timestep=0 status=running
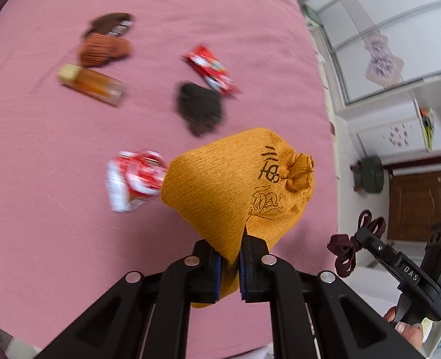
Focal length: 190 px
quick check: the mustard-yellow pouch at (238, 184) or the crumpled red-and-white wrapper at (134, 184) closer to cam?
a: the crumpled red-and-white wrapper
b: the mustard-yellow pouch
b
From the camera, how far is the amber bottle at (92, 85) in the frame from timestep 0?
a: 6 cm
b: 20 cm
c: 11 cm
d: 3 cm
b
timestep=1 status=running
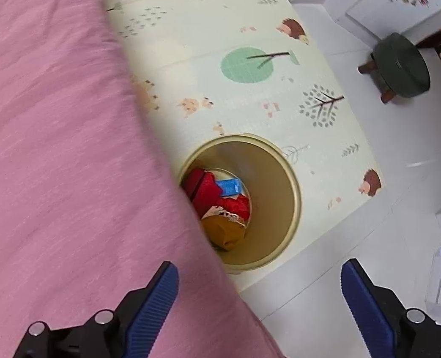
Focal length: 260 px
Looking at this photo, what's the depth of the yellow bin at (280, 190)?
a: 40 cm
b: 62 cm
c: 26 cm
b
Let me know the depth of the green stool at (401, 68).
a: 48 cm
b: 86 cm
b
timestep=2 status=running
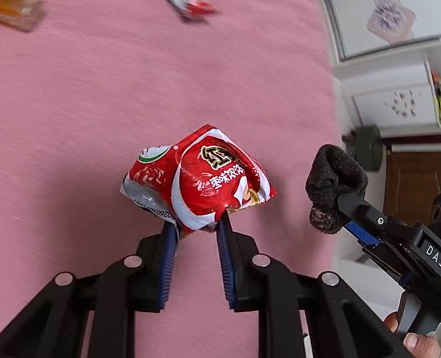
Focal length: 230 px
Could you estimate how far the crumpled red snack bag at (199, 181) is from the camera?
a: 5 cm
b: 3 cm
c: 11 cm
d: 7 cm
c
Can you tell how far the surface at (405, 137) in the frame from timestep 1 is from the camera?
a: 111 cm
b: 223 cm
a
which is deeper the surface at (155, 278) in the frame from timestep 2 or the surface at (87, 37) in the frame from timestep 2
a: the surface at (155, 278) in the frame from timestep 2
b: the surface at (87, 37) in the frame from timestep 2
b
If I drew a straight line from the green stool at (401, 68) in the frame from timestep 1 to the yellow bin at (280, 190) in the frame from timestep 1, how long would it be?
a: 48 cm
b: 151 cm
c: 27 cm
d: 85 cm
d
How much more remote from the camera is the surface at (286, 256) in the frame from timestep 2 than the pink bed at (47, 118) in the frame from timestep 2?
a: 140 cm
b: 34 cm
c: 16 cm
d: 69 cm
c
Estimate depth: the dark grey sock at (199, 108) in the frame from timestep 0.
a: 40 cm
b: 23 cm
b
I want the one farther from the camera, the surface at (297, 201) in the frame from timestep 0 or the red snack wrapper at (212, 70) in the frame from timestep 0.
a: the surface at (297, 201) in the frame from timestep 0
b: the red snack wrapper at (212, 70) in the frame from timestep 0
b
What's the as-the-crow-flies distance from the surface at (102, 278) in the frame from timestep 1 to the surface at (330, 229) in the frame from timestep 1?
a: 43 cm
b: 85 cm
b
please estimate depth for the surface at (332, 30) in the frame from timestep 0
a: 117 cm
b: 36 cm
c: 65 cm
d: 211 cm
a
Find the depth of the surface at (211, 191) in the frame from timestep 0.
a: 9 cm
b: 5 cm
a
